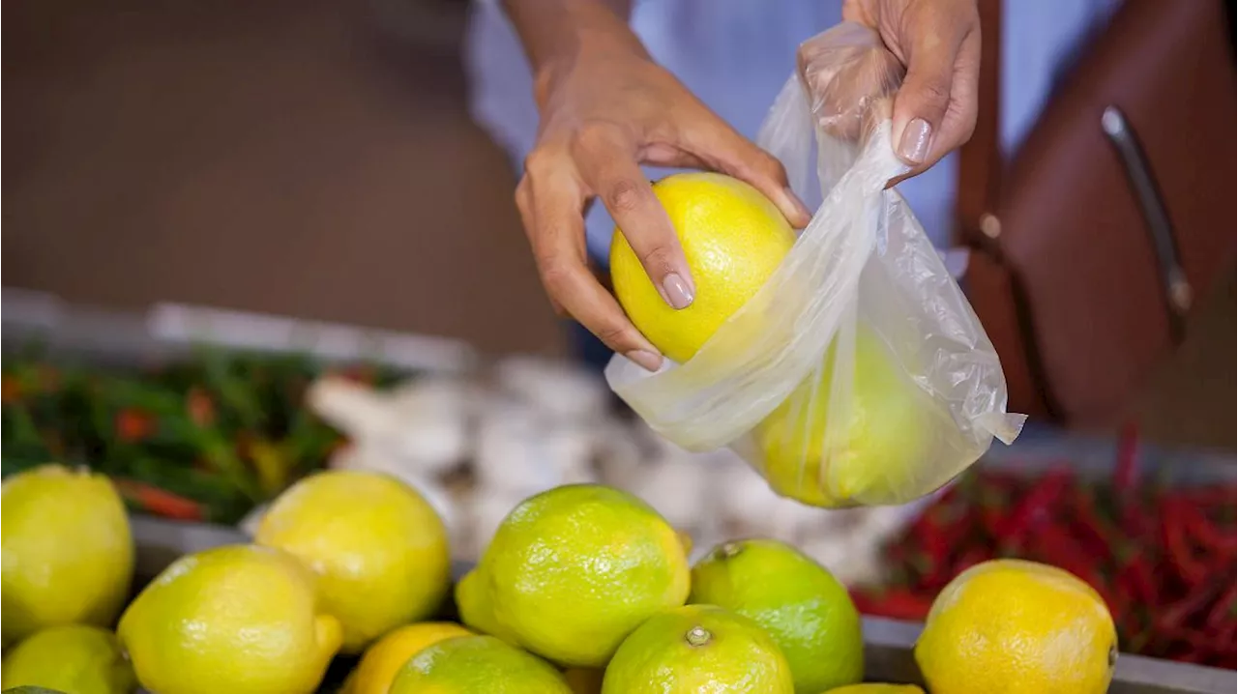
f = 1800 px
Tell me how long the metal handle is, end to end.
1) 5.2 cm
2) 2.4 cm
3) 1.1 cm
4) 11.4 cm
-> 4
To grasp the red chili pepper at x=162, y=501, what opening width is needed?
-> 1.3 cm
